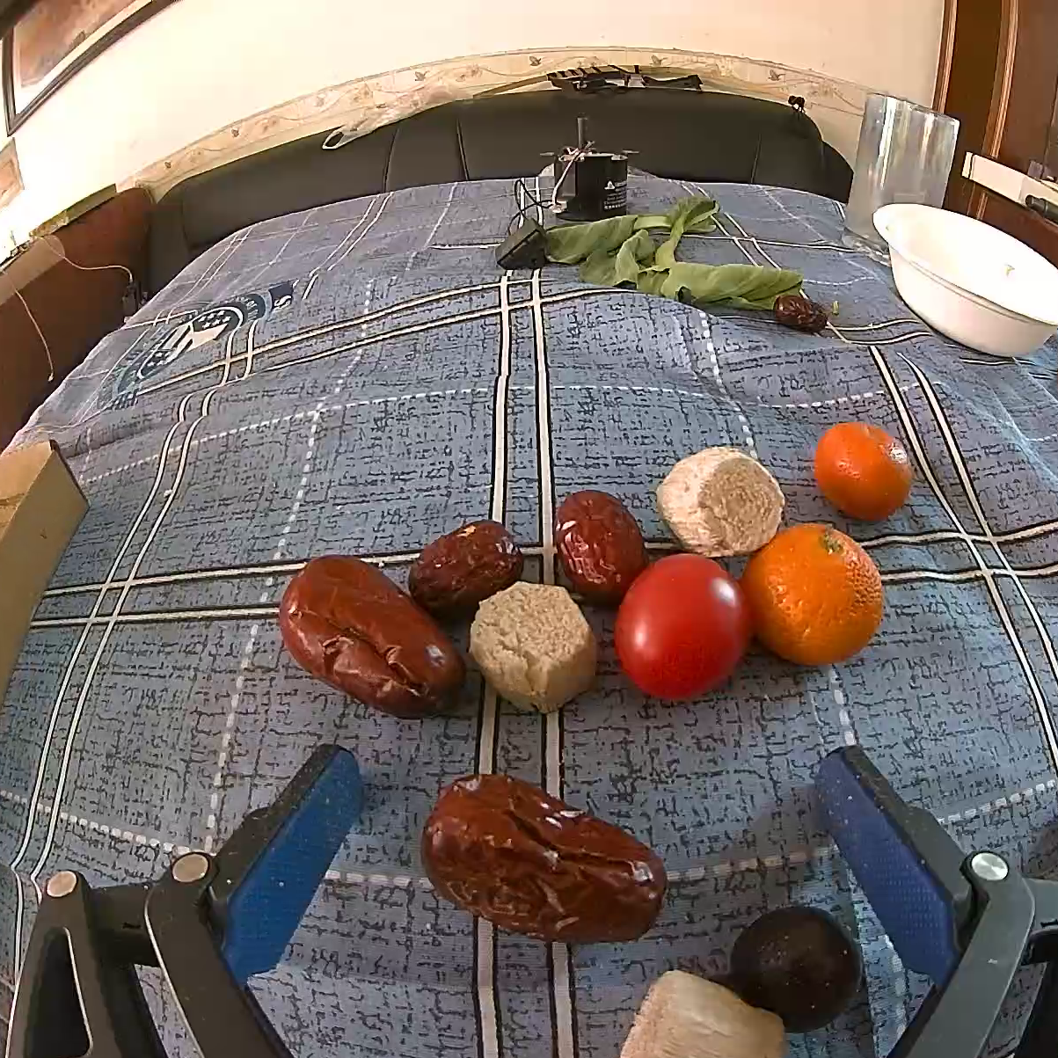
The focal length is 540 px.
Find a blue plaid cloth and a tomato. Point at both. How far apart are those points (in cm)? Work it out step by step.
Blue plaid cloth: pixel (346, 379), depth ≈ 19.9 cm
Tomato: pixel (682, 616), depth ≈ 11.0 cm
Gap across the image ≈ 15.4 cm
Depth gap = 19.9 − 11.0 = 8.9 cm
Straight-line distance = √(gap across the image² + depth gap²) = √(15.4² + 8.9²) = 17.8 cm
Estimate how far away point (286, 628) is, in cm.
10.7
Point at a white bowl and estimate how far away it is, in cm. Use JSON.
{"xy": [1005, 283], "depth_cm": 24.5}
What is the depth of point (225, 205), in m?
0.87
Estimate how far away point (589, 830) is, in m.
0.09
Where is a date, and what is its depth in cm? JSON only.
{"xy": [507, 851], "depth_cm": 8.1}
